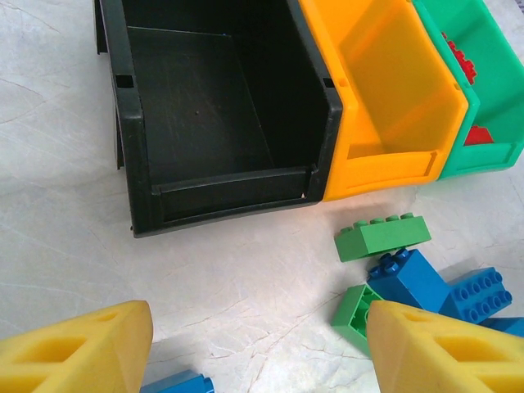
To reach the orange bin @ [404, 102], the black bin @ [230, 106] would have to move horizontally in the image, toward the right.
The green lego @ [361, 241] lies, in relation to the black bin @ [230, 106], on the right side of it in the image.
Shifting the black bin @ [230, 106] onto where the blue brick @ [404, 278] is means going, along the camera's axes, 12.1cm to the right, 12.6cm down and 3.3cm back.
The way the orange bin @ [404, 102] must go, vertically in the frame, to land at the green lego @ [361, 241] is down.
